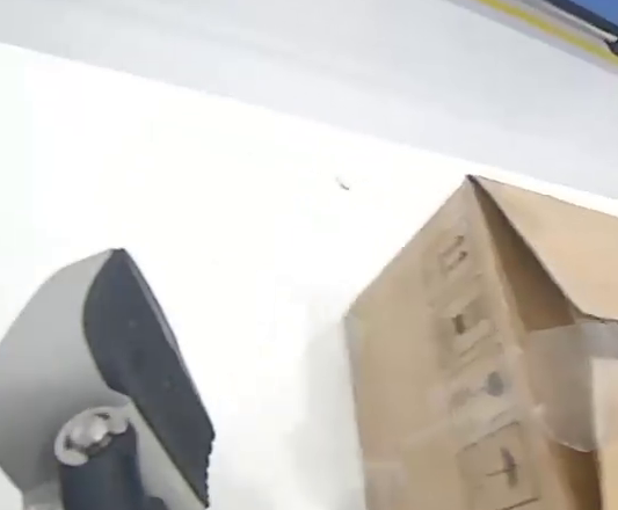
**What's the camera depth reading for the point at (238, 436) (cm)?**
33.7 cm

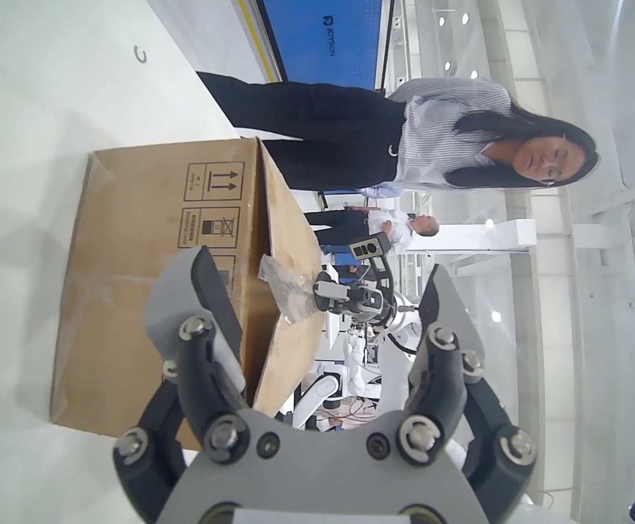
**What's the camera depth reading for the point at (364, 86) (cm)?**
267.2 cm

